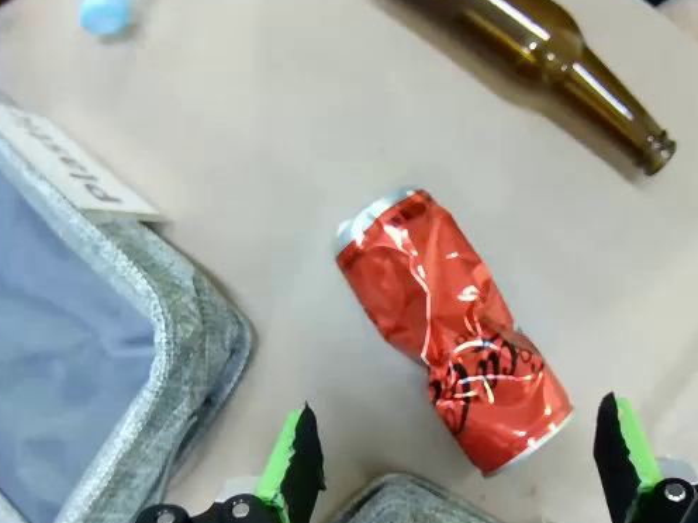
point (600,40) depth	268 millimetres
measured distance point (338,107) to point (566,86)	119 millimetres
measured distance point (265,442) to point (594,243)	194 millimetres
